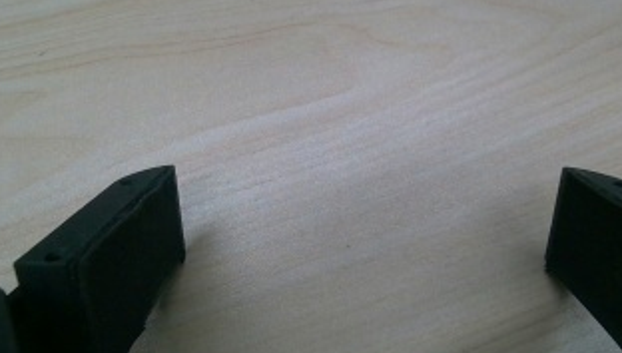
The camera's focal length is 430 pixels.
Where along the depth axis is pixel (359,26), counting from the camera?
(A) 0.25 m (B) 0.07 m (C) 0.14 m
C
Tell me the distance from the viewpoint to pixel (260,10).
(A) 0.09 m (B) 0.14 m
B
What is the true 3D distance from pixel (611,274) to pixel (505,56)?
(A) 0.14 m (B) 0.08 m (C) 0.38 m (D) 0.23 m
B
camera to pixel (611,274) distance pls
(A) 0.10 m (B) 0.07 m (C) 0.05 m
B
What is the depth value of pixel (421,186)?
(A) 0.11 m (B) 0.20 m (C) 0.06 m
A
